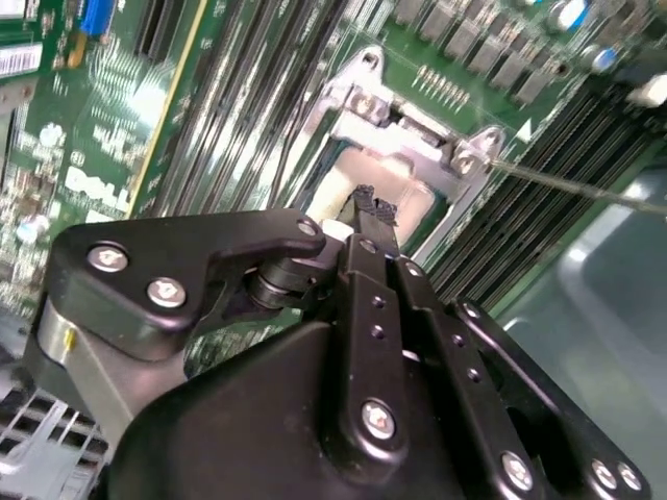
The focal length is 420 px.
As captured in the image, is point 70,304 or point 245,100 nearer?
point 70,304

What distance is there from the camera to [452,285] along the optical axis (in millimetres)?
194

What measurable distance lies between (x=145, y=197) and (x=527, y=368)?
13.4cm

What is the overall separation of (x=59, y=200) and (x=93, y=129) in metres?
0.038

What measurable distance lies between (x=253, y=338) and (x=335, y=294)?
0.409ft

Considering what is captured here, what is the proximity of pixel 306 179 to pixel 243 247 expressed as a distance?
0.254 ft

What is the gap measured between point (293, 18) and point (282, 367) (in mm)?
117

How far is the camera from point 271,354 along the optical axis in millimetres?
74

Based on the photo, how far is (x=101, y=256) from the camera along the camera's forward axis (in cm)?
6.9

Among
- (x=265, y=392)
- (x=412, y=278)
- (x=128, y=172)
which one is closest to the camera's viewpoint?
(x=265, y=392)

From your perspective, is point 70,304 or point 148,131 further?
point 148,131

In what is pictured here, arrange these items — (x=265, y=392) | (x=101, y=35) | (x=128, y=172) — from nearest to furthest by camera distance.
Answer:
1. (x=265, y=392)
2. (x=101, y=35)
3. (x=128, y=172)

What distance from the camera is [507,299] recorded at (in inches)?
7.80

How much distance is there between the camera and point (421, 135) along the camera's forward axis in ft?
0.506

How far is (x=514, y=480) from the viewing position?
0.062m

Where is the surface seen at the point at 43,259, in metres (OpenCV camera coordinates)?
(-0.133, 0.006, 0.189)

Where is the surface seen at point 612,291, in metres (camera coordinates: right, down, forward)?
(0.110, 0.017, 0.161)

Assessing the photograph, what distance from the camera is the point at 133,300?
6.5 cm

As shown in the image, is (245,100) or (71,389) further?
(245,100)

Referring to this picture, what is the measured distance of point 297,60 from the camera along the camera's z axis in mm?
144

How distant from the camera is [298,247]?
106mm

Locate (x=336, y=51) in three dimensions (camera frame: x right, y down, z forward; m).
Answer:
(0.002, -0.068, 0.143)

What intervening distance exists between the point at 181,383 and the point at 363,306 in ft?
0.127
